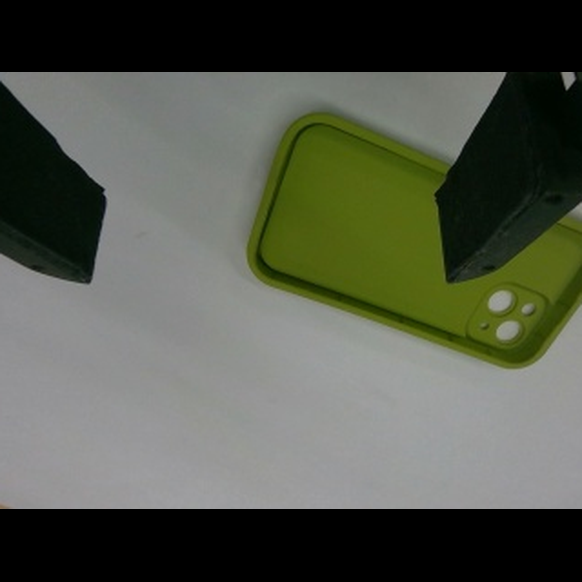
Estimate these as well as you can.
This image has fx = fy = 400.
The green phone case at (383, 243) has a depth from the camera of 182 millimetres.
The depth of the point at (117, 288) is 200 millimetres.
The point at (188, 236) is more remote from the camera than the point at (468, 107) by 29 millimetres.
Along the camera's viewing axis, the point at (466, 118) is 159 millimetres out.
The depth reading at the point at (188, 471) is 251 millimetres.
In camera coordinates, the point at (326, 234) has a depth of 181 millimetres.
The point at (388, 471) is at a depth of 245 millimetres.
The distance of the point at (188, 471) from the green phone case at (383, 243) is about 186 millimetres.
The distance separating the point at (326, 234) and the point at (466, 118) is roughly 75 millimetres.
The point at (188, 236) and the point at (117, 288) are 47 millimetres apart.
